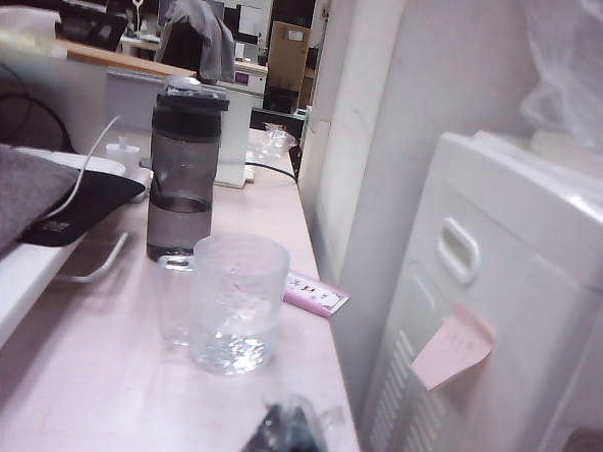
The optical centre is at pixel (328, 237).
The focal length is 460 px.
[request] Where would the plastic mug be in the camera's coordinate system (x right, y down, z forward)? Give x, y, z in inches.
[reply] (-2.9, 2.1, 14.6)
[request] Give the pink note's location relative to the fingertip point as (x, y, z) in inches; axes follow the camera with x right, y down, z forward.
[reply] (4.6, 2.3, 12.2)
